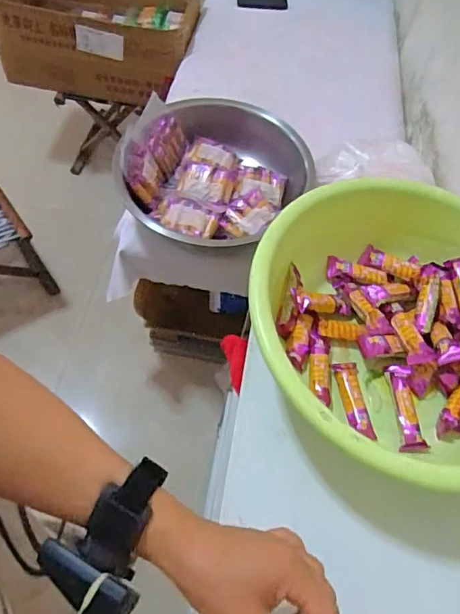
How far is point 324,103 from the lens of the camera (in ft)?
4.401

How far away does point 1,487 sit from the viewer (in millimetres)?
343

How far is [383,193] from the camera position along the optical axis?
0.577 m

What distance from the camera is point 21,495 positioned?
34.3cm

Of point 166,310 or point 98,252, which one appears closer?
point 166,310

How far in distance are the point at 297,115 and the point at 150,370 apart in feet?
2.696

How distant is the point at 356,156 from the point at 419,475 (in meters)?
0.652

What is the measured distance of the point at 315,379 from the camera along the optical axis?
54.9cm

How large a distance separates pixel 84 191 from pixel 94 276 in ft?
1.043

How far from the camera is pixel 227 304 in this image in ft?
4.216

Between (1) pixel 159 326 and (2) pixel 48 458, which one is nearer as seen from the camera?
(2) pixel 48 458

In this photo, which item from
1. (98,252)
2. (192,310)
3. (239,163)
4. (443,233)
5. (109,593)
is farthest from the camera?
(98,252)

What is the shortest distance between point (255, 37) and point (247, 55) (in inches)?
2.71

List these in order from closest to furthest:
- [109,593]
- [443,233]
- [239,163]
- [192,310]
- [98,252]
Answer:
1. [109,593]
2. [443,233]
3. [239,163]
4. [192,310]
5. [98,252]

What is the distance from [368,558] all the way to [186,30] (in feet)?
4.127

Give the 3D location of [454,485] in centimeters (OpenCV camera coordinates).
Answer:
(18.3, 14.3, 42.2)

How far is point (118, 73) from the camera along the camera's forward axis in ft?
4.261

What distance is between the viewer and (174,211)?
3.068ft

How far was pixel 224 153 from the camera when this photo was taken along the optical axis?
3.346 ft

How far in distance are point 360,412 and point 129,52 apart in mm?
1143

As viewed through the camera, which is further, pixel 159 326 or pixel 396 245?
pixel 159 326

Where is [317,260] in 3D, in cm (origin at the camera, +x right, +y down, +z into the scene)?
(11.3, -6.2, 63.3)

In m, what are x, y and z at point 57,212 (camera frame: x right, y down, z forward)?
(-0.565, -0.311, 1.580)
